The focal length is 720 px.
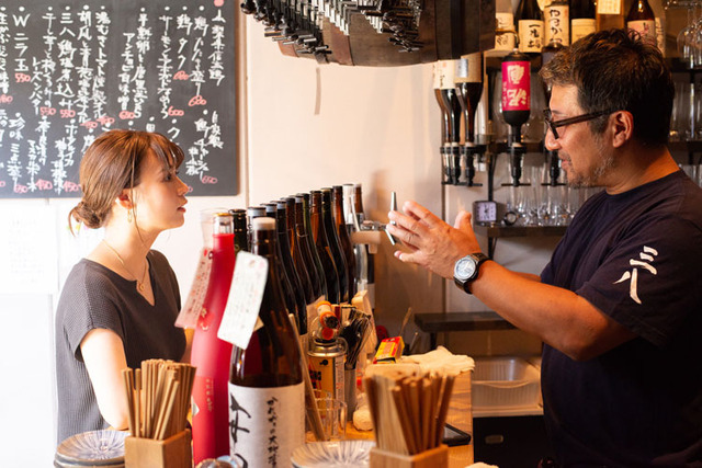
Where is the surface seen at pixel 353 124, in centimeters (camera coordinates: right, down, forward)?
(1, -48, 319)

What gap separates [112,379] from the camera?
1.60 metres

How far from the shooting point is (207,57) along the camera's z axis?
10.4 ft

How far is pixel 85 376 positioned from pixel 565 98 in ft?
4.43

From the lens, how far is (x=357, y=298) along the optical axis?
1772mm

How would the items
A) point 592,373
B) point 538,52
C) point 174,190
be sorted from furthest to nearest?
point 538,52 > point 174,190 > point 592,373

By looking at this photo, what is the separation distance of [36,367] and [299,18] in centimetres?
229

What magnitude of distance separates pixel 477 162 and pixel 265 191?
926mm

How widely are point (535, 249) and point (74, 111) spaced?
2.13 metres

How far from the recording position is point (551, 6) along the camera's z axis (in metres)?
2.84

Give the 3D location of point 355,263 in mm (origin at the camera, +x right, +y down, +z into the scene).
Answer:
(17, 104, 2547)

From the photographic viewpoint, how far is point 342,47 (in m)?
1.86

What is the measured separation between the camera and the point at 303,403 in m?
0.99

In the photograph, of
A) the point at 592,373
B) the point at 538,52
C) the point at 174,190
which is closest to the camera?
the point at 592,373

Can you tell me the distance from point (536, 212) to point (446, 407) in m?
2.31

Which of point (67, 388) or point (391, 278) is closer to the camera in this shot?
point (67, 388)

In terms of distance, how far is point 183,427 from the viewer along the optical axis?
0.93 metres

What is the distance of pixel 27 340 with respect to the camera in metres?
3.24

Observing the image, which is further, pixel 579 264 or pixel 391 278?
pixel 391 278

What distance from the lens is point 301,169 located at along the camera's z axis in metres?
3.20

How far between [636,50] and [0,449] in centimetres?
310

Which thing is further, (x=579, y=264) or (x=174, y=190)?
(x=174, y=190)

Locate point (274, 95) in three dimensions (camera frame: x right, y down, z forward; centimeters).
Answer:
(-34, -61, 319)
